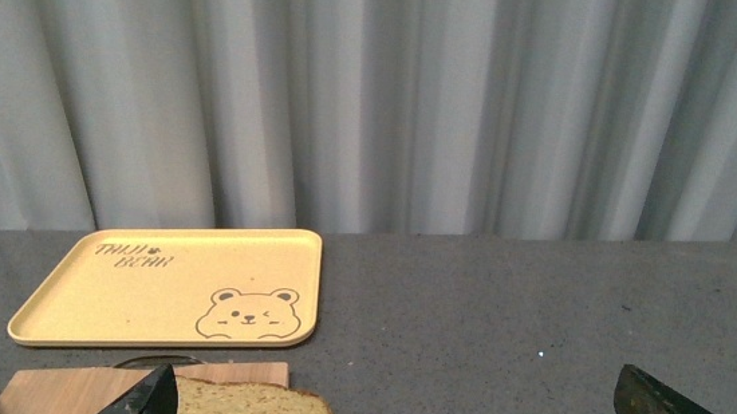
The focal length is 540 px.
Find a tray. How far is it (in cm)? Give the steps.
Location: (145, 288)
Endpoints: (39, 288), (318, 288)
Span in the image = 318 - 39 = 279 px
Real span ~ 31.1 cm
Distance from the camera = focal length * real span / span in the image = 540 * 31.1 / 279 = 60.2 cm
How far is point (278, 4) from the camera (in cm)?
60.2
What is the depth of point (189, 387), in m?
0.42
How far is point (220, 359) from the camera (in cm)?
50.3
